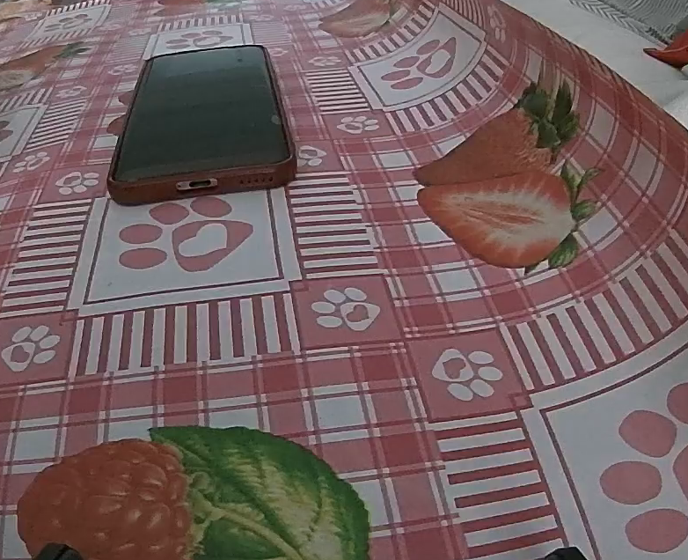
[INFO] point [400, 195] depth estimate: 20.9 centimeters
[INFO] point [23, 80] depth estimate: 31.8 centimeters
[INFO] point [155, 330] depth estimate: 15.2 centimeters
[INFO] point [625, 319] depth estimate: 14.3 centimeters
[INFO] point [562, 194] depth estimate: 18.1 centimeters
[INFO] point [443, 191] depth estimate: 20.9 centimeters
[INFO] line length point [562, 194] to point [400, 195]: 6.2 centimeters
